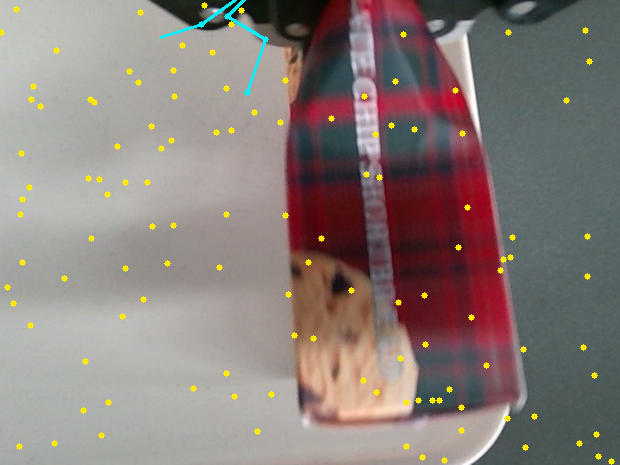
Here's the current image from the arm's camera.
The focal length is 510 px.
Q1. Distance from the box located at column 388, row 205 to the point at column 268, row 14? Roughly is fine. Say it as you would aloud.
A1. six centimetres

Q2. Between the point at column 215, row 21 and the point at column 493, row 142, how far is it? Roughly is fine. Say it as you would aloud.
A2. thirteen centimetres

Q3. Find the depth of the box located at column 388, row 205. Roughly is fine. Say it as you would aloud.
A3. nine centimetres

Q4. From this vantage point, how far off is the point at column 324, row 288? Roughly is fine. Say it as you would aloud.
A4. nine centimetres

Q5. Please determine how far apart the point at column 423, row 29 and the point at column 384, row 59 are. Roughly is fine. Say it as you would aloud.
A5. one centimetre

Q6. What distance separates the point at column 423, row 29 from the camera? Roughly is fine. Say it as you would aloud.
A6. ten centimetres

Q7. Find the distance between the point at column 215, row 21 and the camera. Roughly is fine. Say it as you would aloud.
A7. eleven centimetres

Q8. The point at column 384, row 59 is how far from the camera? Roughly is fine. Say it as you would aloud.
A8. nine centimetres

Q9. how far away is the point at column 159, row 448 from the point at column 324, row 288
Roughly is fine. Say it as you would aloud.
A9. twelve centimetres

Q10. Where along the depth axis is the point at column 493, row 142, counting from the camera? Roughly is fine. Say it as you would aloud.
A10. twenty centimetres

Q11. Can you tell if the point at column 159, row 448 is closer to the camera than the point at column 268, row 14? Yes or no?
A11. no

